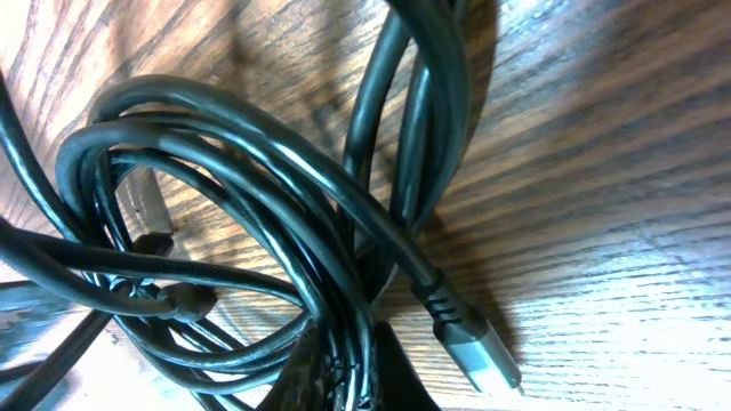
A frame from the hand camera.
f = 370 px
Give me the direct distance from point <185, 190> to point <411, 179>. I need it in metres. Around 0.078m, point to point.
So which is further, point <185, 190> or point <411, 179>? The farther one is point <185, 190>.
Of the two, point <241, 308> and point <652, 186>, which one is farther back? Point <241, 308> lies farther out.
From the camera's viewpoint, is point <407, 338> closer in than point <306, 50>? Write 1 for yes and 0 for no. 0
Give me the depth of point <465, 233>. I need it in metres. Approximately 0.073m.
